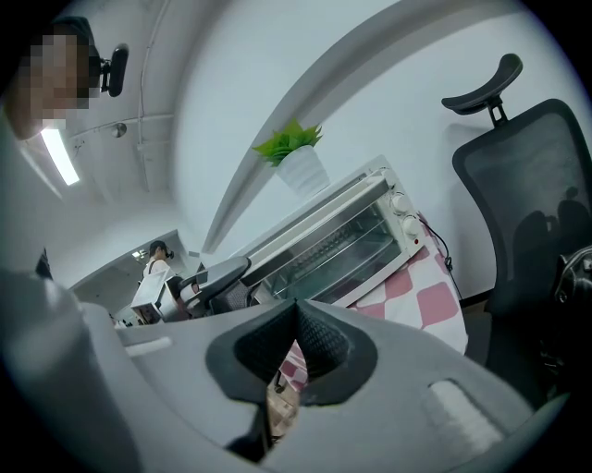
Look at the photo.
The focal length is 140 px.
- At what distance from the camera does the surface at 302,296 appear?
- The depth of the surface at 302,296 is 13.0 inches.
- Estimate how far the surface at 203,119 lies from the surface at 380,124 in the physical scene.
- From the surface at 380,124 to the surface at 203,119 it is 50.2 inches.
- Roughly how far is the surface at 181,184 from the surface at 218,175 in the actual scene?
- The 3D distance between the surface at 181,184 and the surface at 218,175 comes to 49.7 inches.
- How far from the surface at 421,176 is the surface at 282,134?
- The surface at 282,134 and the surface at 421,176 sit about 22.9 inches from each other.
- please estimate depth for the surface at 203,119
- The picture puts the surface at 203,119 at a depth of 32.7 inches.
- Camera distance of the surface at 181,184?
- The surface at 181,184 has a depth from the camera of 64.0 inches.
- Say how much deeper the surface at 218,175 sits than the surface at 282,134.
- The additional distance from the camera to the surface at 218,175, beyond the surface at 282,134, is 28.9 inches.
- Give the depth of the surface at 421,176 relative to the camera.
- The estimated depth of the surface at 421,176 from the camera is 17.4 inches.
